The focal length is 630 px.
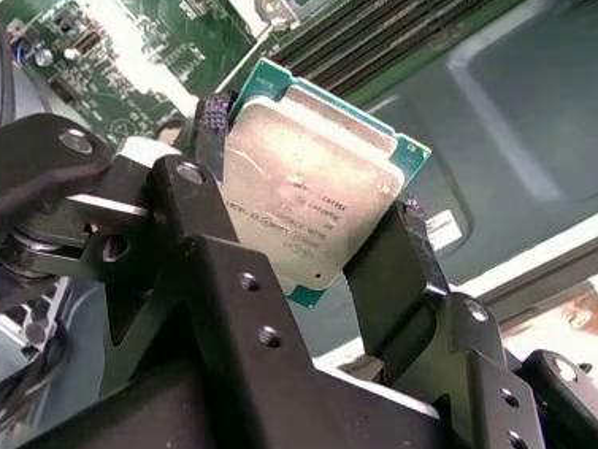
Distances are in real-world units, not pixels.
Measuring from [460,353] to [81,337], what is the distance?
0.869 feet

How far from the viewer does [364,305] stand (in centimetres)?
14.6

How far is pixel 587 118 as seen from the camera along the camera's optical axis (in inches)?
8.56

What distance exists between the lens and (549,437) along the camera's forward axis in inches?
4.41

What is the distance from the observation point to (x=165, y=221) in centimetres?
10.0

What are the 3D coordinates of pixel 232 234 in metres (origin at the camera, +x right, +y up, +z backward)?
(-0.011, -0.001, -0.102)

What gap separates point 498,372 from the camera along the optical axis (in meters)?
0.105

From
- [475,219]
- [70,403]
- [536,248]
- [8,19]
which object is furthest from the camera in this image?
[70,403]

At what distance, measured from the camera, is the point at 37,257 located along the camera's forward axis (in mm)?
99

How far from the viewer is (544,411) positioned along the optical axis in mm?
114

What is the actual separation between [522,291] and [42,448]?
151mm

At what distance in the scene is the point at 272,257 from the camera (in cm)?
15.5

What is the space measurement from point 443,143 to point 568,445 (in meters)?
0.161

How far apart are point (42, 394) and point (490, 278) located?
0.231 meters

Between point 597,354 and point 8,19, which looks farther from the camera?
point 597,354

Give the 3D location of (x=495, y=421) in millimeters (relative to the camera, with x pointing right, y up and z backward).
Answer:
(28, -28, -91)

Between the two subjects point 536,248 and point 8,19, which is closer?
point 536,248

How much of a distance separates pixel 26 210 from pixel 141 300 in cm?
2.9

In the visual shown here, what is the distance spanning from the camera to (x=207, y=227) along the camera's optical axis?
10.0 cm

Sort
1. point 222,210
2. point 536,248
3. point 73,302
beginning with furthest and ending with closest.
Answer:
1. point 73,302
2. point 536,248
3. point 222,210

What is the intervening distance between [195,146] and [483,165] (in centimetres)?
13.4

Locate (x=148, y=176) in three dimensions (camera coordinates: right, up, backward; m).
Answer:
(-0.028, 0.009, -0.114)

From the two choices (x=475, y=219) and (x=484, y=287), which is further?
(x=475, y=219)
